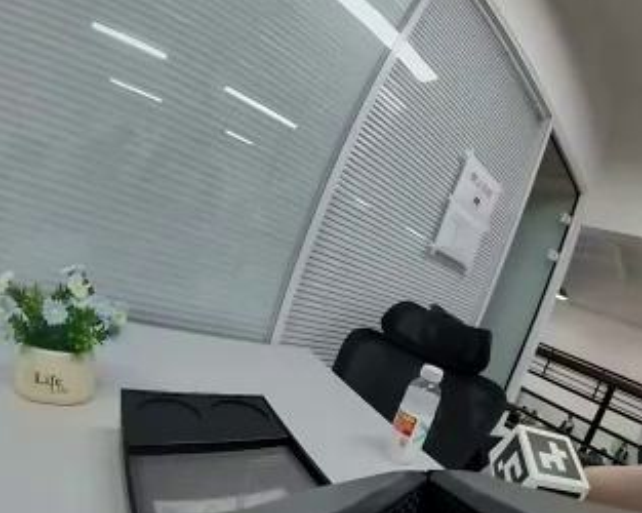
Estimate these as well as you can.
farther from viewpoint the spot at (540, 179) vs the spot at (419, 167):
The spot at (540, 179).
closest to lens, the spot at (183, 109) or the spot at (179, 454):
The spot at (179, 454).
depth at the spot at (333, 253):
1.063 metres.
